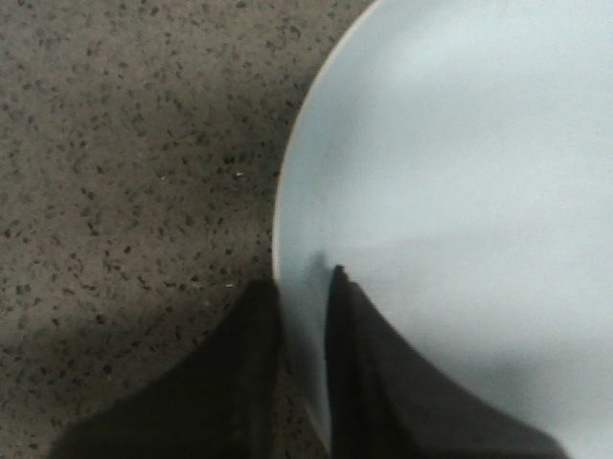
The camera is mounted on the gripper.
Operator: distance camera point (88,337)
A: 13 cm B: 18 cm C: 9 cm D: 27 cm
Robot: A
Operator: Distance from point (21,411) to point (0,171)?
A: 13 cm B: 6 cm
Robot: B
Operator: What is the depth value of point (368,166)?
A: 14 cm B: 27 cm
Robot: A
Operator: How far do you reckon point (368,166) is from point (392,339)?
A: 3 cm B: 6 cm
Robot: B
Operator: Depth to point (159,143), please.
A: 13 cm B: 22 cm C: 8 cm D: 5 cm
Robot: A
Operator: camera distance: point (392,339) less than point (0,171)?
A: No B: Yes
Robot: B
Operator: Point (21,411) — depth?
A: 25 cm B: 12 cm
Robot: B
